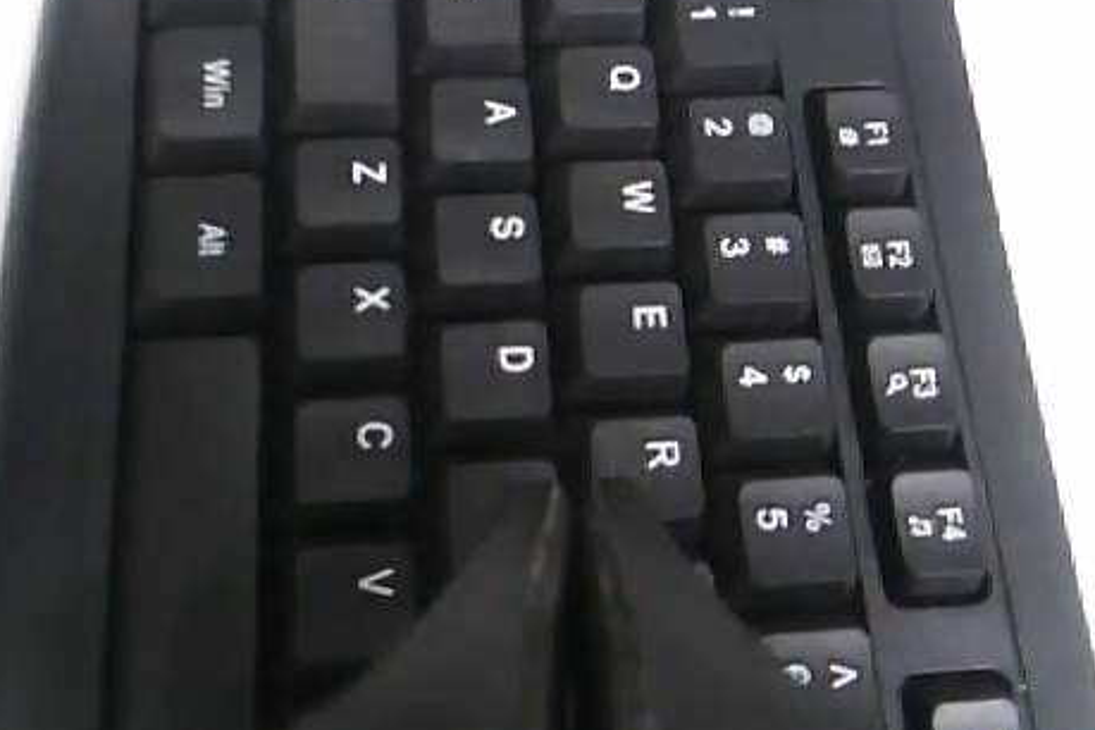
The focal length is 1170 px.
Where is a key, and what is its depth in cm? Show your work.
Location: (196, 225)
Opposite edges: (199, 177), (199, 328)
Apparent size = 328 - 177 = 151 px
True size ≈ 2.1 cm
Distance from the camera = focal length · true size / apparent size = 1170 · 2.1 / 151 = 16.3 cm
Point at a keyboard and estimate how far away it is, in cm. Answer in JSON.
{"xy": [435, 189], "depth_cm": 16.8}
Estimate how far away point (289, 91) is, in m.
0.169
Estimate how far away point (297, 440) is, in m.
0.152
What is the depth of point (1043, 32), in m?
0.211
